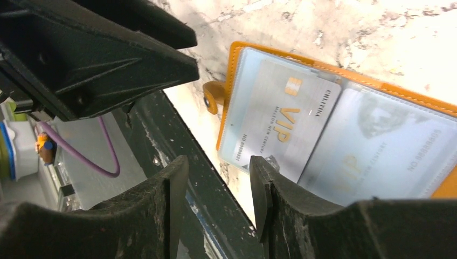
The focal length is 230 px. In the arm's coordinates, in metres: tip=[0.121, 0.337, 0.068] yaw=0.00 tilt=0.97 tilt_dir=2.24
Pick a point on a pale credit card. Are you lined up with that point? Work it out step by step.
Pale credit card: at (292, 97)
Where the gripper would land if it went straight down: (259, 147)
Error right in the picture ≈ 0.027 m
Error up in the picture ≈ 0.039 m
Picture right, in the arm's axes = (cos(yaw), sin(yaw)) = (cos(0.00), sin(0.00)) = (1.000, 0.000)
Picture up, in the arm's axes = (-sin(yaw), cos(yaw)) = (0.000, 1.000)
Move = error right × picture right + error up × picture up = 0.027 × (1.000, 0.000) + 0.039 × (0.000, 1.000) = (0.027, 0.039) m
New position = tip + move = (0.121, 0.337) + (0.027, 0.039) = (0.148, 0.376) m
Length of the move = √(0.027² + 0.039²) = 0.047 m
Lined up (within 0.02 m)? 0.047 ≥ 0.02, so no
